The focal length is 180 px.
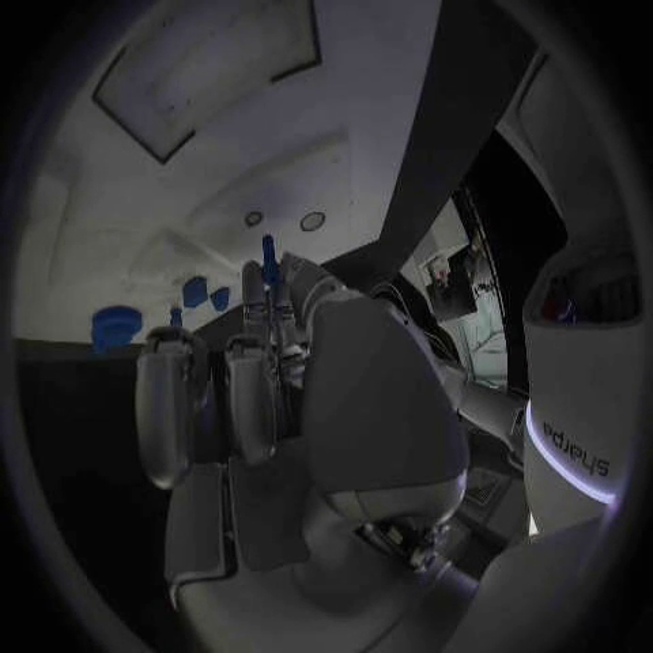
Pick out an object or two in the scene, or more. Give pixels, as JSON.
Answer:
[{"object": "slim blue peg", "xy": [267, 257]}]

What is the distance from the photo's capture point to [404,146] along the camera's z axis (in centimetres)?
10.2

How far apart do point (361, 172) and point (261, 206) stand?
0.240 feet

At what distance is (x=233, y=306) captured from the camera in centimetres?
25.4

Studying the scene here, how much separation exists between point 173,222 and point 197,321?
7.76 inches

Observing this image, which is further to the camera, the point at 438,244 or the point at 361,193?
the point at 438,244

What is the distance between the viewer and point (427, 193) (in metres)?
0.173

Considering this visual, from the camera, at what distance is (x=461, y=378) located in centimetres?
40.1

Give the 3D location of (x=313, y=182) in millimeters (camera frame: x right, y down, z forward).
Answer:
(-7, -76, 111)

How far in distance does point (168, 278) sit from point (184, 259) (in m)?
0.026

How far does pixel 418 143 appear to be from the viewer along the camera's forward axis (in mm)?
103

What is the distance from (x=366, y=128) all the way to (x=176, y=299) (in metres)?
0.205

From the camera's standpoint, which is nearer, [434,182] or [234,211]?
[234,211]

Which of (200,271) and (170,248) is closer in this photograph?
(170,248)

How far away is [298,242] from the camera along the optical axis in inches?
6.81

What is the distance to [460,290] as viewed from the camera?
4.179 feet

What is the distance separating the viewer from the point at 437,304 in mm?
1479

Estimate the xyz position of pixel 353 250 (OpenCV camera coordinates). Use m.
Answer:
(0.041, -0.082, 0.249)
